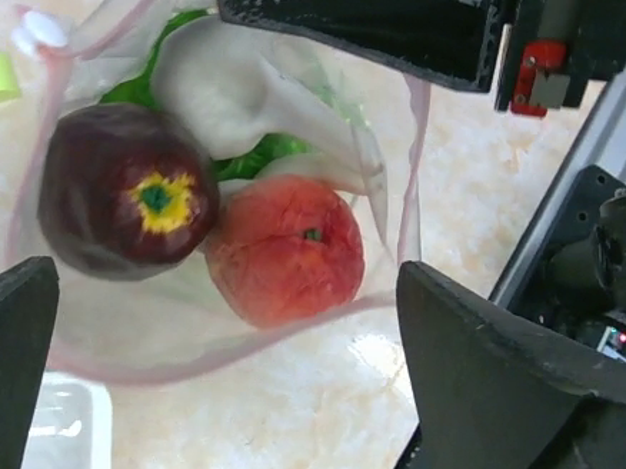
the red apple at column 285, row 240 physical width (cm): 6.2
